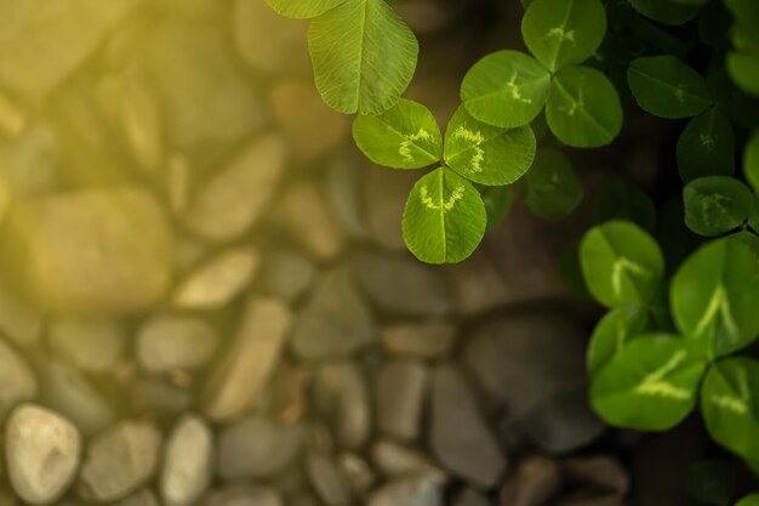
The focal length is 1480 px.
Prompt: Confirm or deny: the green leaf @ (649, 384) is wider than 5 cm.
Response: nope

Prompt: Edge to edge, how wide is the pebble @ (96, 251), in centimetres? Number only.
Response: 4.3

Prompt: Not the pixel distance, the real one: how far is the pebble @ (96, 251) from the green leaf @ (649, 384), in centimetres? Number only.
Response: 18.5

